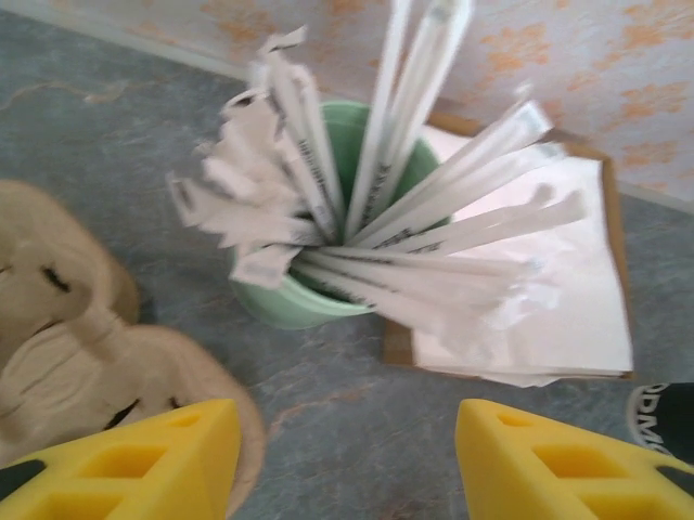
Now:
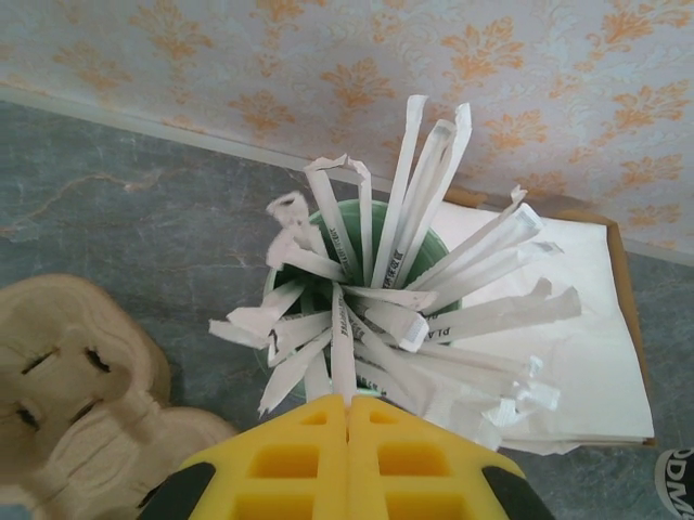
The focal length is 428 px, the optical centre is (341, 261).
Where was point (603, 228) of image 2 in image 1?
[597, 163]
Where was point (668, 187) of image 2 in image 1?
[667, 122]
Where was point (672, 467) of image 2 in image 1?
[645, 401]
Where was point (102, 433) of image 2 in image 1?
[59, 350]
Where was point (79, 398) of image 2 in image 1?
[37, 318]
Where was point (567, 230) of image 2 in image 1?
[560, 164]
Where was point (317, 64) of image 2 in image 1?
out of view
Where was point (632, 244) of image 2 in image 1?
[624, 185]
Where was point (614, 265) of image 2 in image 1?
[605, 202]
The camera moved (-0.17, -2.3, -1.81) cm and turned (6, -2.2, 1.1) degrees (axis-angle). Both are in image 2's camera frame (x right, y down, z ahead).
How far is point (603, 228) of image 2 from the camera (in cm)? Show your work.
In image 1: (597, 163)
Lens distortion: small
With the camera's turn undone = (597, 163) rotated by (-6, 2.2, -1.1) degrees = (613, 202)
Disparity in y = 202 − 228 = -26 px
Pixels from centre = 202 − 261 = -59 px
Depth = (focal length × move down − pixels from centre × move ahead) / disparity = (428 × (-2.3) − (-59) × (-1.81)) / (-26) = (-984.4 − 106.79) / (-26) = -1091.19 / (-26) = 42.0 cm
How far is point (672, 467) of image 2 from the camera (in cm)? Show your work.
In image 1: (645, 401)
Lens distortion: small
With the camera's turn undone = (645, 401) rotated by (-6, 2.2, -1.1) degrees = (687, 451)
Disparity in y = 451 − 467 = -16 px
Pixels from centre = 451 − 261 = 190 px
Depth = (focal length × move down − pixels from centre × move ahead) / disparity = (428 × (-2.3) − 190 × (-1.81)) / (-16) = (-984.4 − (-343.9)) / (-16) = -640.5 / (-16) = 40.0 cm
